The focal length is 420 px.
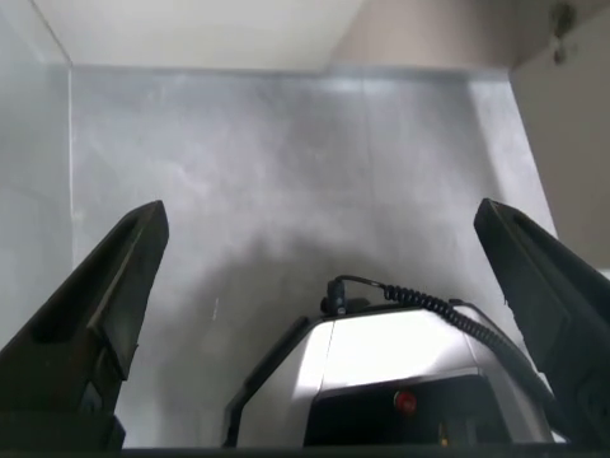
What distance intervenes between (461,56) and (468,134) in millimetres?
201

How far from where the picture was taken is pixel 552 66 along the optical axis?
74.4cm

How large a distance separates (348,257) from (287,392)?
0.345 m

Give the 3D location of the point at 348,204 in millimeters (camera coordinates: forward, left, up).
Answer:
(834, -88, 49)

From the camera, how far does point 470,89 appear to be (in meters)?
0.924

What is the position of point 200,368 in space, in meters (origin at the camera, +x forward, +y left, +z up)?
(0.739, 0.187, -0.250)

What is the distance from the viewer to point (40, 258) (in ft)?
1.830

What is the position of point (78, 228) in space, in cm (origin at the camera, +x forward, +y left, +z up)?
(71.0, 39.3, 0.1)

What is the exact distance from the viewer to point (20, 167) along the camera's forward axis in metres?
0.520

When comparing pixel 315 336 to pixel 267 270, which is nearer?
pixel 315 336

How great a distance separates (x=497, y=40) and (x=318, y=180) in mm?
420

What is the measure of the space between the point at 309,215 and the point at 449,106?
15.78 inches

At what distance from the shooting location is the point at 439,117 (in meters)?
0.903

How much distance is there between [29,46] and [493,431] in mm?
826

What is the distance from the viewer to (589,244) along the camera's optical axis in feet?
2.492

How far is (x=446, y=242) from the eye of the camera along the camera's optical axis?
0.879 metres

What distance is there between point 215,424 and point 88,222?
421 mm

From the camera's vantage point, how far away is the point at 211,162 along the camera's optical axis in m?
0.776

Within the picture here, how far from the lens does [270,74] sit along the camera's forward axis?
816mm

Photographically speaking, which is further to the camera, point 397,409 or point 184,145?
point 184,145

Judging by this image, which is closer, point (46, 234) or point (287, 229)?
point (46, 234)
